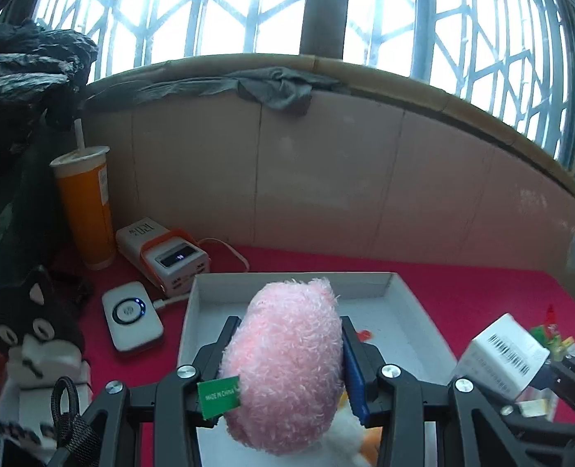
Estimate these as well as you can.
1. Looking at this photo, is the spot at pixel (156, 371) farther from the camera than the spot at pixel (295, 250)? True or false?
false
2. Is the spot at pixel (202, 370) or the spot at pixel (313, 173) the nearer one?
the spot at pixel (202, 370)
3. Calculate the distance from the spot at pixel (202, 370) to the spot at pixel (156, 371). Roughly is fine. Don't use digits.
one hundred seventy-eight millimetres
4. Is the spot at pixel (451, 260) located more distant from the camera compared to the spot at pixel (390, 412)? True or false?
true
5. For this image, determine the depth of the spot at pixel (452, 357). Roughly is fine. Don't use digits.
one hundred ninety-five millimetres
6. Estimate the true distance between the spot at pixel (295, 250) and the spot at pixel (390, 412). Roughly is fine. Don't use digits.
three hundred fifty-eight millimetres
